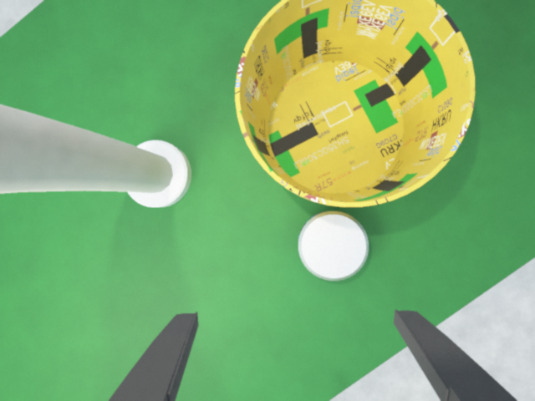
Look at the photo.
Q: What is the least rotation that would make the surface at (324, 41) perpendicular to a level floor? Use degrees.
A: About 9°.
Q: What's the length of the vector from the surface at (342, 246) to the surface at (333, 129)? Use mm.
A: About 153 millimeters.
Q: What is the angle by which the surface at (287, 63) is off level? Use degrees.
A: About 80°.
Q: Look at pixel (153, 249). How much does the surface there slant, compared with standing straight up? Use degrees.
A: About 90°.
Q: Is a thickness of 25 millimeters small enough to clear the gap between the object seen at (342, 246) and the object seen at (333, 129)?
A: Nope.
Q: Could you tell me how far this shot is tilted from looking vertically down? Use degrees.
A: About 6°.
